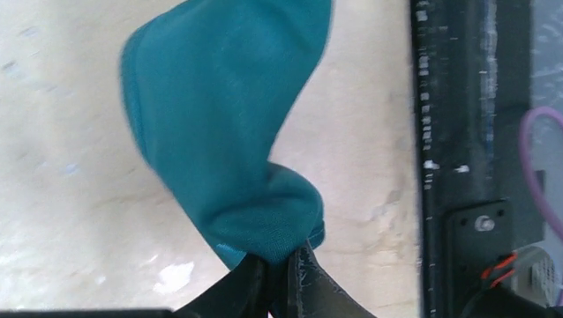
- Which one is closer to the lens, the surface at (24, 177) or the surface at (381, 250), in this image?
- The nearer one is the surface at (24, 177).
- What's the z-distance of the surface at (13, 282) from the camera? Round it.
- Its depth is about 20 cm.
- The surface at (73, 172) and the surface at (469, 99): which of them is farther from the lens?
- The surface at (469, 99) is further away.
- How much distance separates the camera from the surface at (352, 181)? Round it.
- That's 27 cm.
